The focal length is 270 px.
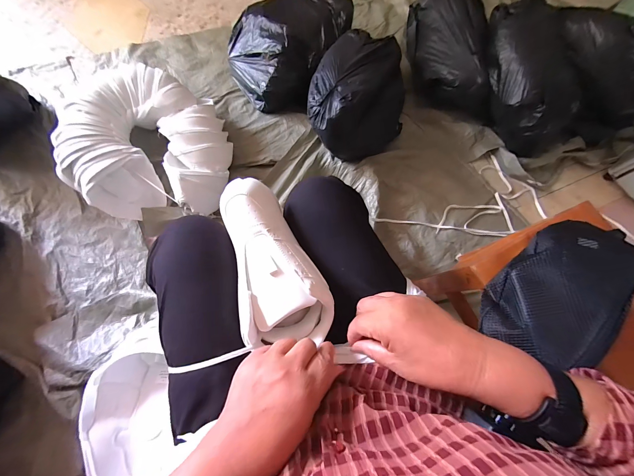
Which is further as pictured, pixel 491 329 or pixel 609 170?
pixel 609 170

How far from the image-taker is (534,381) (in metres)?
0.226

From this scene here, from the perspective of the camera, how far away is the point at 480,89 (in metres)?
0.963

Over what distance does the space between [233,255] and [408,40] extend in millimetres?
1237

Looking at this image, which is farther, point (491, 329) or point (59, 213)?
point (59, 213)

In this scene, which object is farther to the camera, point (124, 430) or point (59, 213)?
point (59, 213)

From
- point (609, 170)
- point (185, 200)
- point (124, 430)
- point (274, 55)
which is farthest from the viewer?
point (609, 170)

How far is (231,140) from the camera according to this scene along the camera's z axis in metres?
0.939

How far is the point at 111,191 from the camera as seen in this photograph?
2.652ft

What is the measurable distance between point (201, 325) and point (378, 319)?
0.686 ft

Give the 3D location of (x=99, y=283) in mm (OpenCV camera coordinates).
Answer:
(-640, 133, 795)

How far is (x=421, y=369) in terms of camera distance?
243mm

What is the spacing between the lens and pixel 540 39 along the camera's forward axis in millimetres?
873

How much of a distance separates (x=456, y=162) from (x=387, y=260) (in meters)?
0.807

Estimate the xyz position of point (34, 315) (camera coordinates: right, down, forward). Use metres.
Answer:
(-0.777, 0.213, 0.743)

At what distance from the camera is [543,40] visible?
0.882 m

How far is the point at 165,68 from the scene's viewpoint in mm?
1071

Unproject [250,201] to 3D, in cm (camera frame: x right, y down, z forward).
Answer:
(-8.4, -4.6, 34.3)

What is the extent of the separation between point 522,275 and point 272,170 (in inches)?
29.15

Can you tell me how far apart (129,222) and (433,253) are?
0.977 metres

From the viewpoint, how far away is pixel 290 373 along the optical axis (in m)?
0.231

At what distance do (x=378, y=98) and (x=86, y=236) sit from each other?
3.315ft

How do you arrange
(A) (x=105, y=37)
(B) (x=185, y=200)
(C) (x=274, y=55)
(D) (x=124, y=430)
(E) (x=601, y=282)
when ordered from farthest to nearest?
(A) (x=105, y=37), (C) (x=274, y=55), (B) (x=185, y=200), (D) (x=124, y=430), (E) (x=601, y=282)
